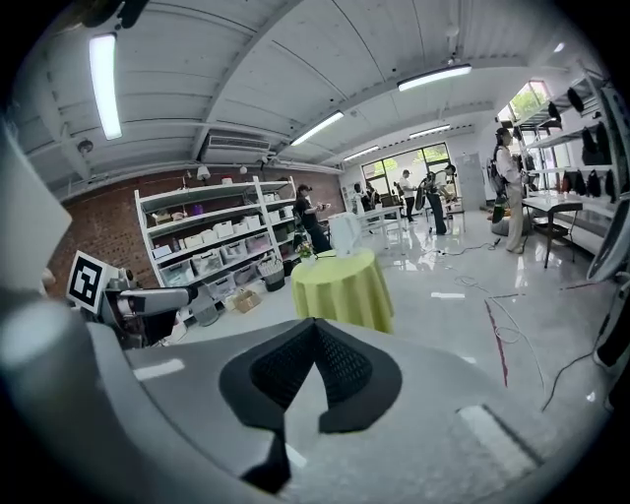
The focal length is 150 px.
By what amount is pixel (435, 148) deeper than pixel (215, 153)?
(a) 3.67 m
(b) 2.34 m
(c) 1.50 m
c

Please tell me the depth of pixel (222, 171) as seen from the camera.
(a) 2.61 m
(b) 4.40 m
a

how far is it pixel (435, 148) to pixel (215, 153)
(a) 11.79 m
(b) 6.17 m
b

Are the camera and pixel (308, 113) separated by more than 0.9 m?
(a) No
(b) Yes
b

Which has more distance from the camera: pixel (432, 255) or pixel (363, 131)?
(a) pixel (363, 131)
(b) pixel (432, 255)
a

